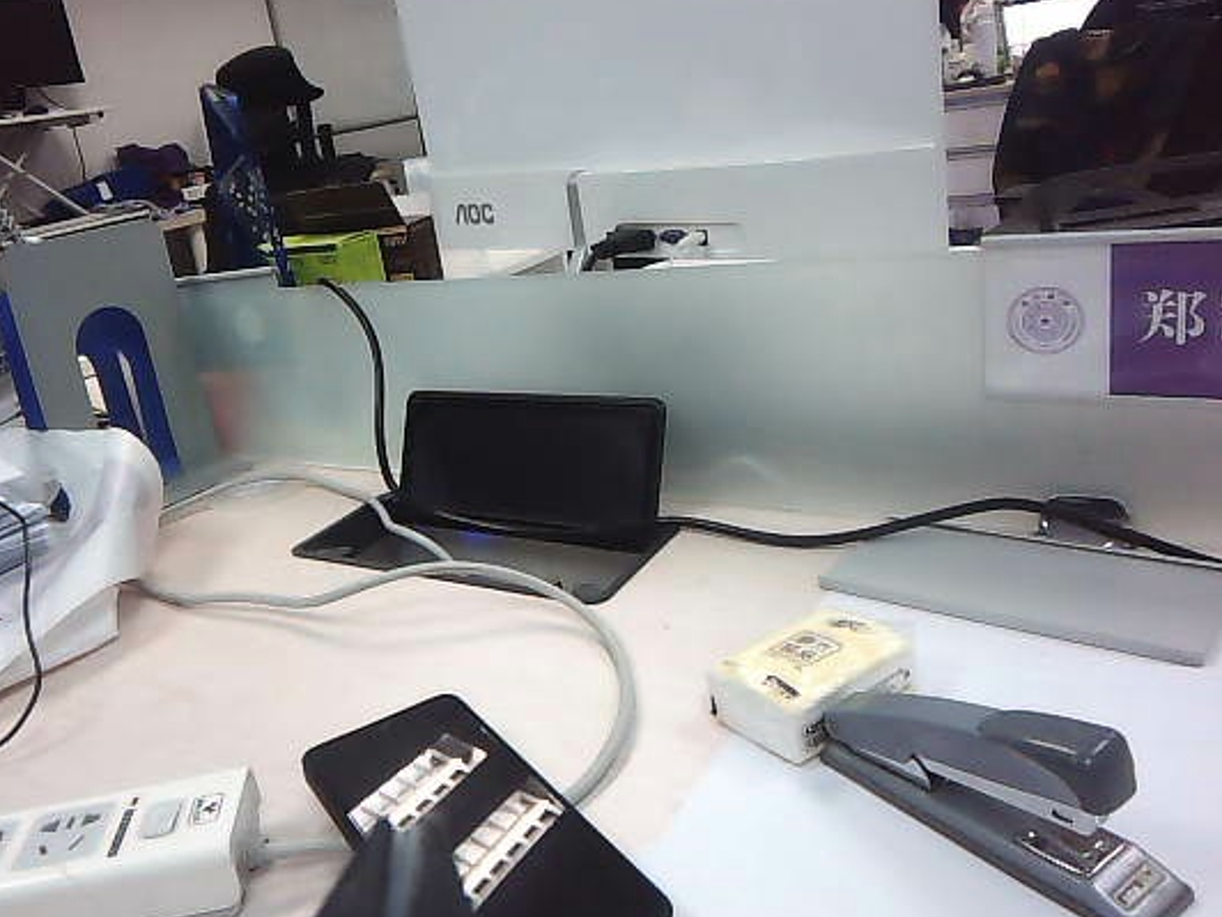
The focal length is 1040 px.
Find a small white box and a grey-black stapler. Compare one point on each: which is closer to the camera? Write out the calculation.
Small white box: pixel (807, 683), depth: about 44.9 cm
Grey-black stapler: pixel (1007, 784), depth: about 36.7 cm
Comparison: 36.7 < 44.9
Answer: grey-black stapler
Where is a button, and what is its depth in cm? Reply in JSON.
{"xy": [164, 819], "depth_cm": 43.0}
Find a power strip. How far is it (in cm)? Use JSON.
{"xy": [10, 867], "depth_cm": 41.8}
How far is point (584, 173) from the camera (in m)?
0.89
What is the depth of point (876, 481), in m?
0.65
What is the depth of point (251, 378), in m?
0.95
